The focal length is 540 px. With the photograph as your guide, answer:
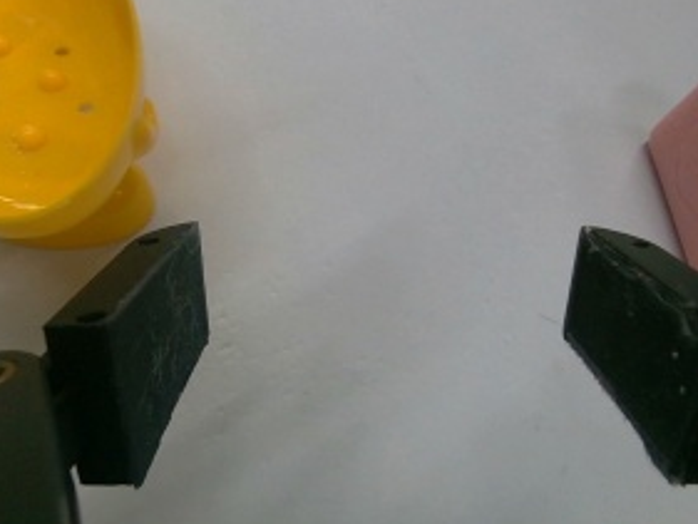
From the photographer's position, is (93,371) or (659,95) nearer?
(93,371)

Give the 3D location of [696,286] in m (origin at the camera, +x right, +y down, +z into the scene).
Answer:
(0.053, 0.004, 0.082)

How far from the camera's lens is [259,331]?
160mm

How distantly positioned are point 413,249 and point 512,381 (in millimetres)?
53

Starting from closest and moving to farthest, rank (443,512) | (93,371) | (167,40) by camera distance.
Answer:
1. (93,371)
2. (443,512)
3. (167,40)

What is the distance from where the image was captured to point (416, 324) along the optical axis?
6.72 inches

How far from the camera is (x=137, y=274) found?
8.5 cm

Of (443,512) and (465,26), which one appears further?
(465,26)

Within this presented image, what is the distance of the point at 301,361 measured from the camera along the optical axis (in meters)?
0.158

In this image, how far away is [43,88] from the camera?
15.6 centimetres

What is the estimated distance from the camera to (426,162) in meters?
0.203

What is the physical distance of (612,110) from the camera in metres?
0.238

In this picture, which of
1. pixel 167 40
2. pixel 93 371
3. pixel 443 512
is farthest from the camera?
pixel 167 40

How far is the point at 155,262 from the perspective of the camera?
9.0 cm

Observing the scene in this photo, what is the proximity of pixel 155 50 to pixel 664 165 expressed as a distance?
20.3 cm

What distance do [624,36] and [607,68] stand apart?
29mm

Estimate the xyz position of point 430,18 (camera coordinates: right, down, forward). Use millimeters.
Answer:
(37, -109, 242)

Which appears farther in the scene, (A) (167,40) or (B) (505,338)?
(A) (167,40)

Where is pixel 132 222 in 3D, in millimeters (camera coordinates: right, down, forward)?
(-65, -12, 162)

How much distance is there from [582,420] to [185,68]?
184 mm

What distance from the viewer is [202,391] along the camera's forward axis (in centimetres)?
14.8

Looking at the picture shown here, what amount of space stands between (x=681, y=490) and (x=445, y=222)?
4.41 inches

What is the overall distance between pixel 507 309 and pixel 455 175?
0.055m
